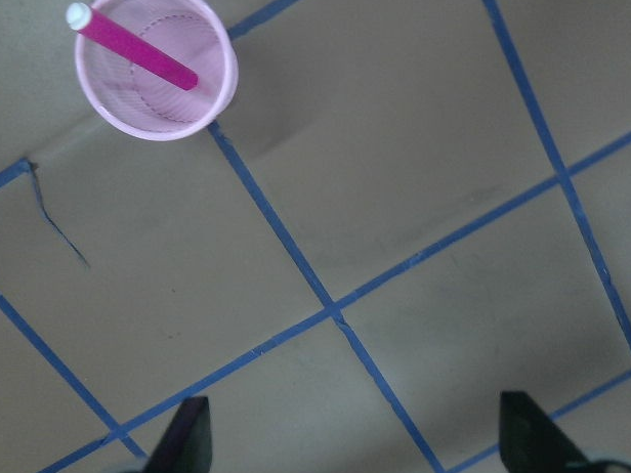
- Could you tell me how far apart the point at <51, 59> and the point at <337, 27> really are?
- 8.7 inches
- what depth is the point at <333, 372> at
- 18.2 inches
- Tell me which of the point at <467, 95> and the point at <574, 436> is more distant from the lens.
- the point at <574, 436>
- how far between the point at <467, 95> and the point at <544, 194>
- 4.6 inches
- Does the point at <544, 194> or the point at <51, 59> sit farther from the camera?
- the point at <544, 194>
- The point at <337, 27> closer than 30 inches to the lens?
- yes
